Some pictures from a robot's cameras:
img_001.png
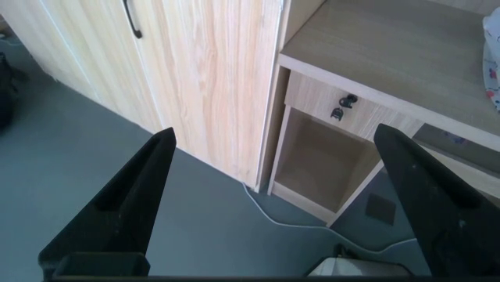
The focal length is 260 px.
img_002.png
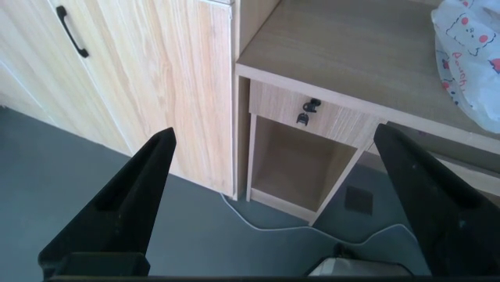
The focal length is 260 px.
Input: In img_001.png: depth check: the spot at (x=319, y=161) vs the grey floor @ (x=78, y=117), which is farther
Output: The grey floor @ (x=78, y=117)
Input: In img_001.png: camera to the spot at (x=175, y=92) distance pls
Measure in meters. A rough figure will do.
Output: 0.77 m
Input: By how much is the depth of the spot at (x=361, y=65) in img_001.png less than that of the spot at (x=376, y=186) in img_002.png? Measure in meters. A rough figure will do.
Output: 0.56 m
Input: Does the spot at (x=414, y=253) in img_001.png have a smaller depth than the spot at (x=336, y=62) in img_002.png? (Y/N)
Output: N
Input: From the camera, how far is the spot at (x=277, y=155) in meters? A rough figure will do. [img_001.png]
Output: 0.80 m
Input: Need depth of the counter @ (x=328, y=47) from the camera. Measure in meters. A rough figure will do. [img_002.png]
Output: 0.55 m
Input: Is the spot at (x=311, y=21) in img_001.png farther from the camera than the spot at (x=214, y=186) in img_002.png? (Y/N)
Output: N
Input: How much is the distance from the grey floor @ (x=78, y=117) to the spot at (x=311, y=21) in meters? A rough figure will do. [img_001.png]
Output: 1.16 m
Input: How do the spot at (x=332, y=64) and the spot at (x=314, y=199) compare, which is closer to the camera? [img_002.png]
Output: The spot at (x=332, y=64)
